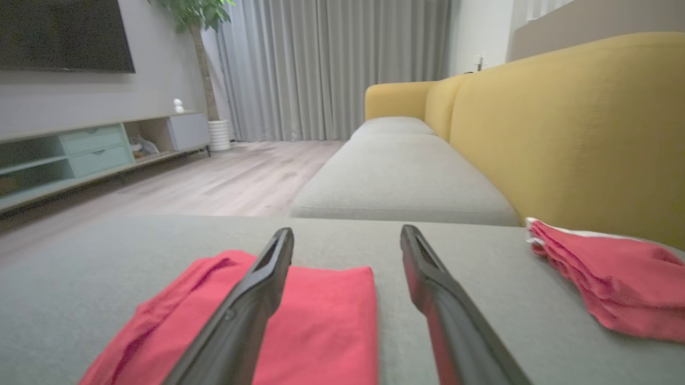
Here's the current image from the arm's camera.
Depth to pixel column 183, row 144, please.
It's 261.6 cm away.
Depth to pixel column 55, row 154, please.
It's 161.1 cm away.
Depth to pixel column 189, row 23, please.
It's 291.4 cm away.
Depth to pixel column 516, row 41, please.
It's 143.9 cm away.
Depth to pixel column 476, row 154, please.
It's 99.6 cm away.
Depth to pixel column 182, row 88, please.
It's 300.5 cm away.
